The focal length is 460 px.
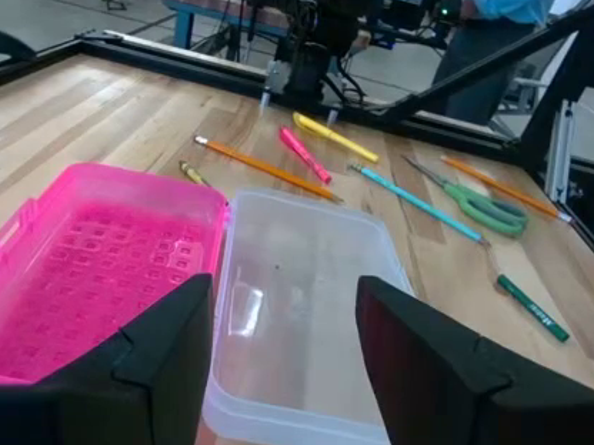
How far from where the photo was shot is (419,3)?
0.56 metres

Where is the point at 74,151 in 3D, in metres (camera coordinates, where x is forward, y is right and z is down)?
(0.456, -0.229, -0.073)

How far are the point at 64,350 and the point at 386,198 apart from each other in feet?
1.26

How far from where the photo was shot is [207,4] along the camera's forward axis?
5.515 feet

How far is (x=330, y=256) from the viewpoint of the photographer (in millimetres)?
416

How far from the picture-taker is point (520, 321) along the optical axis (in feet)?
1.33

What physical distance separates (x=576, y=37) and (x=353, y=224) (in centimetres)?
49.8

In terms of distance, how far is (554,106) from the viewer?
28.35 inches

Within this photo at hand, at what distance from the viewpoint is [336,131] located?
0.70 metres

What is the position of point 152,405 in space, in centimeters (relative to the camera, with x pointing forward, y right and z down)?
(5.7, -1.8, 2.3)

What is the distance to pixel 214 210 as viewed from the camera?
1.294 ft

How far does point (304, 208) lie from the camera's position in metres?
0.41

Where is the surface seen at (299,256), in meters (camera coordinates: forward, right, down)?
(0.403, 0.001, 0.029)

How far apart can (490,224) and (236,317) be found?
349 mm

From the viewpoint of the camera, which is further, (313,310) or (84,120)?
(84,120)

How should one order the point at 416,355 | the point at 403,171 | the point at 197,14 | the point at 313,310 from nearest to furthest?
the point at 416,355, the point at 313,310, the point at 403,171, the point at 197,14

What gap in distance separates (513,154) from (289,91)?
14.47 inches

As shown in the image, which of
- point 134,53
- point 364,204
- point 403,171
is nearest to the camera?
point 364,204

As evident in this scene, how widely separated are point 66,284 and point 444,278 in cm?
31.7

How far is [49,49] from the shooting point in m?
0.66

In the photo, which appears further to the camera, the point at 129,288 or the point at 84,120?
the point at 84,120

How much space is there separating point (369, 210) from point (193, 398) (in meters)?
0.44

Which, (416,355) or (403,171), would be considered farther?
(403,171)
